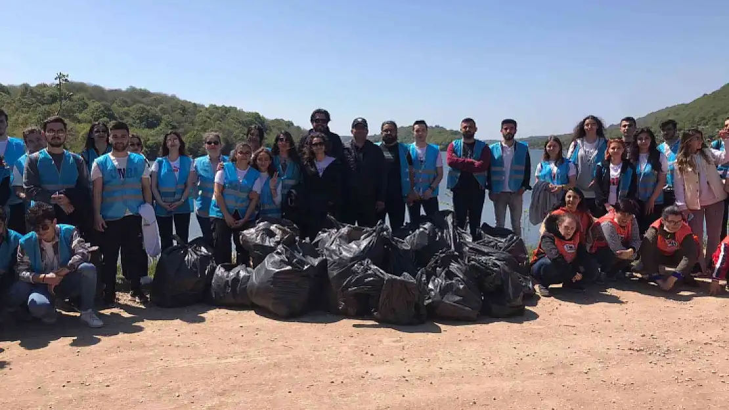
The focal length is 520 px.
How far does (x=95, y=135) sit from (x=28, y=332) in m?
2.07

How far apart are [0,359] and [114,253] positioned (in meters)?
1.46

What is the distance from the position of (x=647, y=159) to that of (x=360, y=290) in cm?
374

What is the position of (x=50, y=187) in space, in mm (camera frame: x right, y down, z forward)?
(-2738, -155, 4516)

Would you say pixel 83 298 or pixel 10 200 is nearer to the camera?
pixel 83 298

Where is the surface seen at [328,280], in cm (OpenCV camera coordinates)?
(-33, 68, 467)

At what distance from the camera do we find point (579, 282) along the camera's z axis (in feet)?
17.2

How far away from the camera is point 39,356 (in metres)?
3.56

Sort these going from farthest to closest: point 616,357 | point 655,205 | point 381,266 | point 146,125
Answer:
point 146,125 → point 655,205 → point 381,266 → point 616,357

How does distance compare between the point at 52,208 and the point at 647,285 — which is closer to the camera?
the point at 52,208

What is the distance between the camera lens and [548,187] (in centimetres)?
607

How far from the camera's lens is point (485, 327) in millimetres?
4258

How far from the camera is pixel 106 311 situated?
15.2ft

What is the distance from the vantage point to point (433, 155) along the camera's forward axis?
6219 millimetres

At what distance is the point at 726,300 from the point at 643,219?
4.28ft

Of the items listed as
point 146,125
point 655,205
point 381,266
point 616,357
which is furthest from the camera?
point 146,125

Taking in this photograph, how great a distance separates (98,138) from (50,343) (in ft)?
7.34

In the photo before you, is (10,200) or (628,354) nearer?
(628,354)

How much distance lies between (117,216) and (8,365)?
161 centimetres

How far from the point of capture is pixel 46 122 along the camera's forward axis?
4461 mm

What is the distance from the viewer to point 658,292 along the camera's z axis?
211 inches

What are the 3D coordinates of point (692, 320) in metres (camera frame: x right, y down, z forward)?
(2.82, 0.99, 4.44)

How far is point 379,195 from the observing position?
5.85 meters
